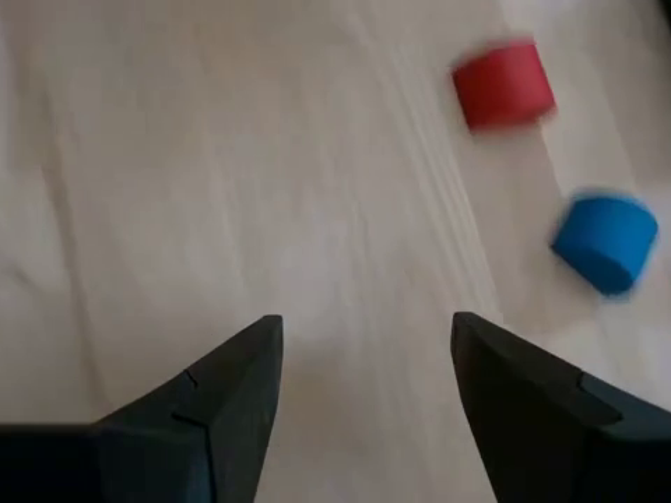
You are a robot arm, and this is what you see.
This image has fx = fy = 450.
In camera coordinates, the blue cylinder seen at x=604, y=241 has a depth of 174 mm.
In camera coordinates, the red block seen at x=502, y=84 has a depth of 177 mm.
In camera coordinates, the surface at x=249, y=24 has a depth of 164 mm.
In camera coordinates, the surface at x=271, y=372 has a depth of 91 mm.
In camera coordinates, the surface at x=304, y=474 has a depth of 137 mm.
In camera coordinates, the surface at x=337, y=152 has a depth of 165 mm.
